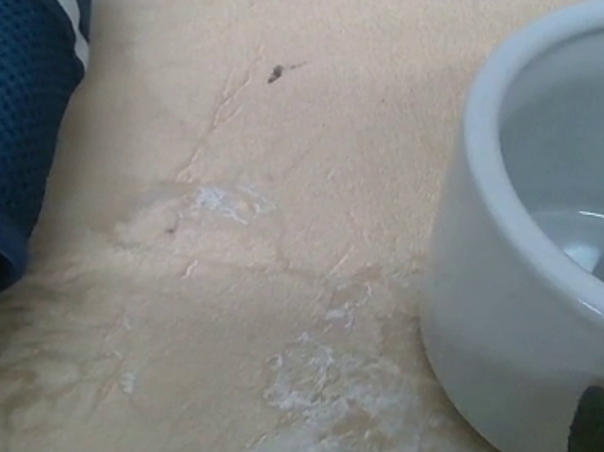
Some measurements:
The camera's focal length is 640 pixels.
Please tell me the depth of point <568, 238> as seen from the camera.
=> Approx. 16.9 centimeters
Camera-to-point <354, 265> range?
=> Approx. 17.5 centimeters
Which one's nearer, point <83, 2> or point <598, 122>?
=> Point <598, 122>
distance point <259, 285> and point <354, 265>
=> Approx. 2.6 centimeters
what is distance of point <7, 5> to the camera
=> Approx. 16.6 centimeters
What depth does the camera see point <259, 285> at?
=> Approx. 17.2 centimeters
